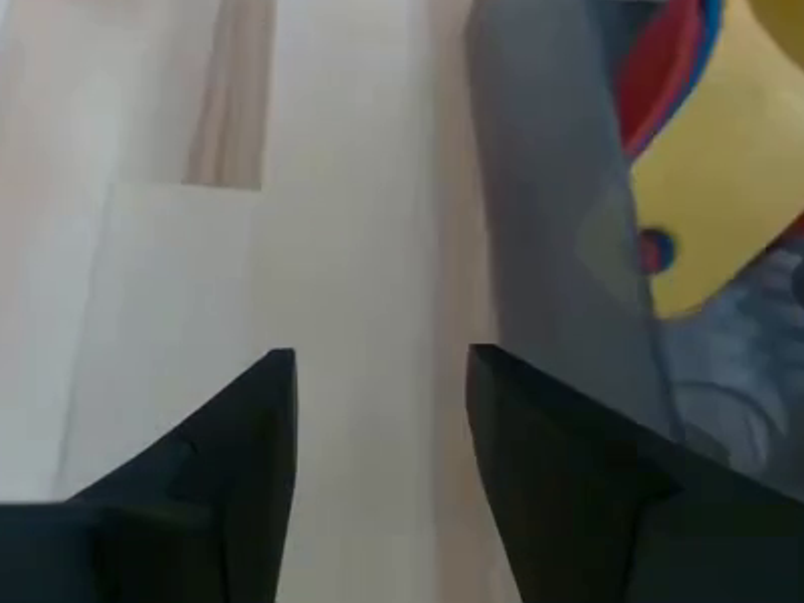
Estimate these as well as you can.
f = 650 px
How far forward of the tool tip is the dark grey basket seen at (541,195), along the tool axis?
Answer: 6.6 centimetres.
which way to nudge the arm for the dark grey basket seen at (541,195), left or right
Answer: Right.
